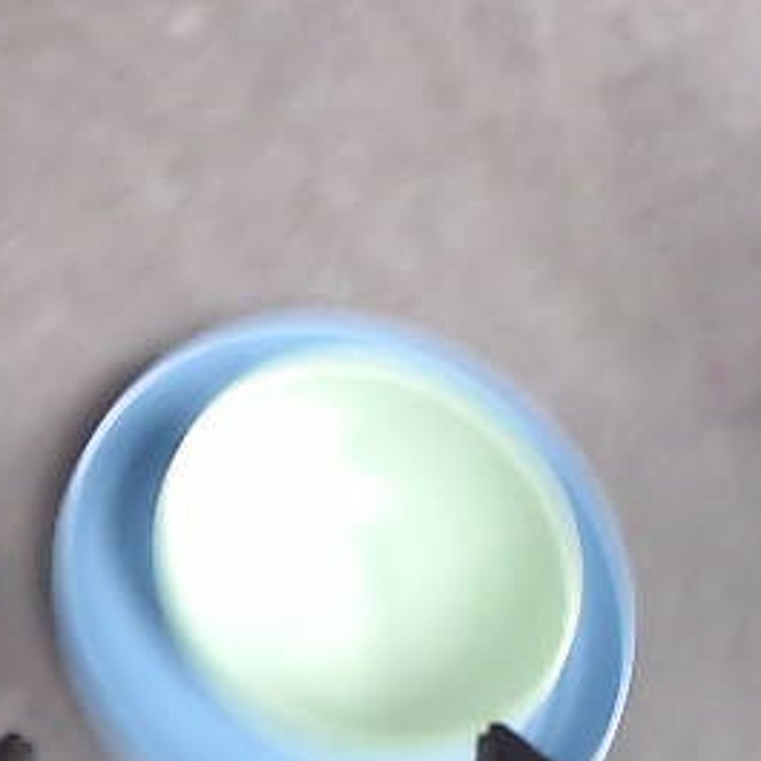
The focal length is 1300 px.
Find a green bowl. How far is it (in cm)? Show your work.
Pixel: (369, 555)
Opposite edges: (160, 500), (574, 618)
Span in the image = √((574 - 160)² + (618 - 500)²) = 430 px
Actual span ≈ 13.8 cm
Distance = focal length · actual span / span in the image = 1300 · 13.8 / 430 = 41.7 cm
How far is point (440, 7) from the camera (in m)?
0.595
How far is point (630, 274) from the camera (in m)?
0.557
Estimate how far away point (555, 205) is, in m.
0.563
